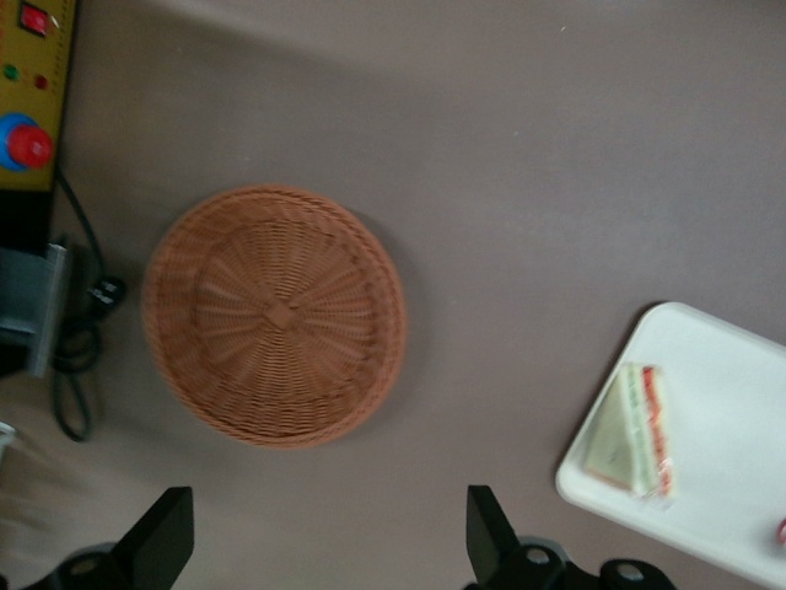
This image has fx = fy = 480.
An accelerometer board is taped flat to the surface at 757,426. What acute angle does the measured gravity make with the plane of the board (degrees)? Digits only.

90

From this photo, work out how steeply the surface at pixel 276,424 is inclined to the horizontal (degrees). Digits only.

33

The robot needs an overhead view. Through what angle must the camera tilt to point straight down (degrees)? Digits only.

10

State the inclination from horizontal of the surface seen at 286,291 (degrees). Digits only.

1

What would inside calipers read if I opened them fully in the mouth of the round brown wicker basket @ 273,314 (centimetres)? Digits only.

27.4

